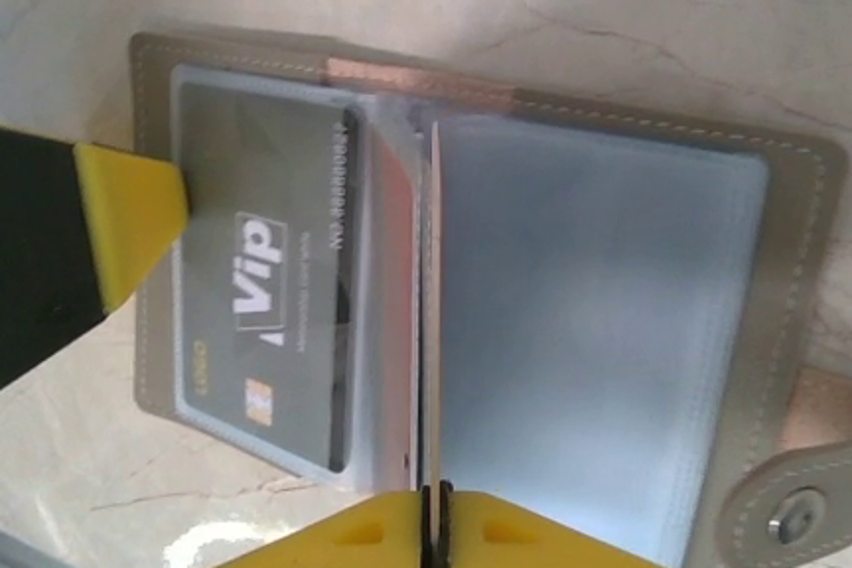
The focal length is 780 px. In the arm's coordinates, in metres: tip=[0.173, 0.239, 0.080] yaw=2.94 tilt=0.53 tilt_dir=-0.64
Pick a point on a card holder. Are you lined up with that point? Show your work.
Card holder: at (705, 213)
Spot straight below the gripper: (594, 349)
Offset right in the image ≈ 0.018 m
Offset up in the image ≈ 0.027 m
Image right, in the arm's axes = (cos(yaw), sin(yaw)) = (cos(2.94), sin(2.94)) = (-0.980, 0.200)
Image up, in the arm's axes = (-sin(yaw), cos(yaw)) = (-0.200, -0.980)
Move = offset right × image right + offset up × image up = 0.018 × (-0.980, 0.200) + 0.027 × (-0.200, -0.980) = (-0.023, -0.023) m
Target = tip + move = (0.173, 0.239) + (-0.023, -0.023) = (0.150, 0.216) m
Length of the move = √((-0.023)² + (-0.023)²) = 0.033 m
Lined up (within 0.02 m)? 0.033 ≥ 0.02, so no
